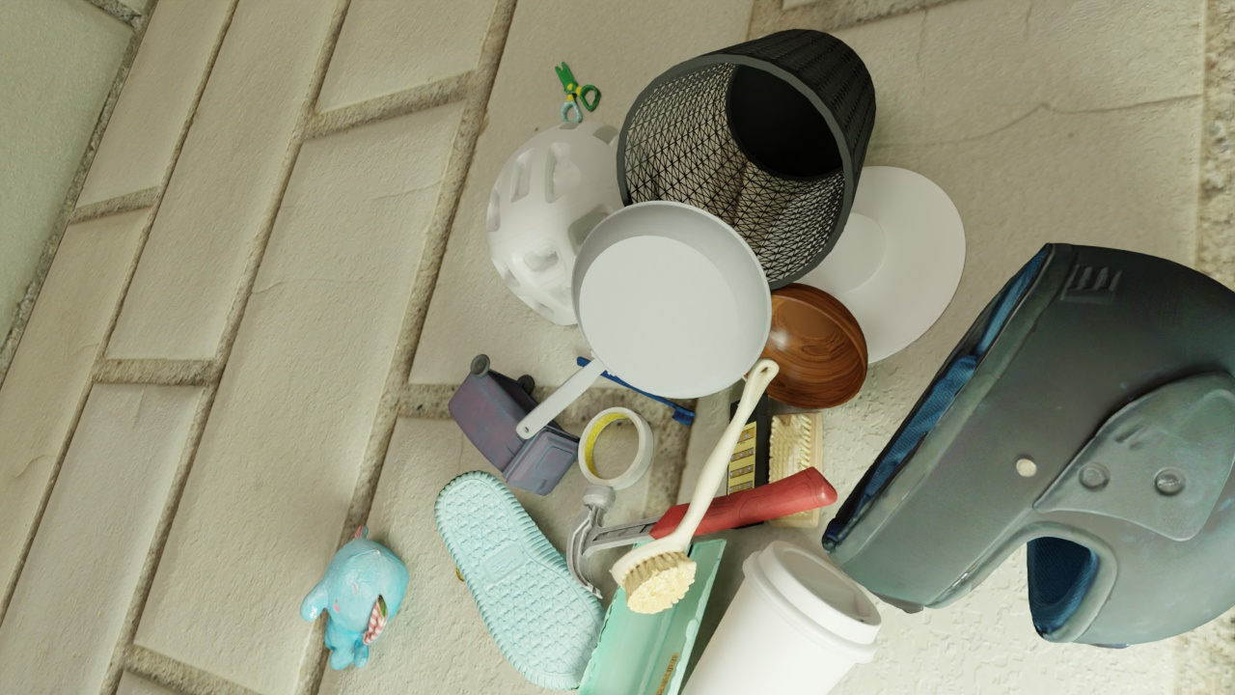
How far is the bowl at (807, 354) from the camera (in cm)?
87.3
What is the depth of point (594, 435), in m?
1.007
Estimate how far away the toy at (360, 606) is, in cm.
113.2
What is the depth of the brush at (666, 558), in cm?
83.0
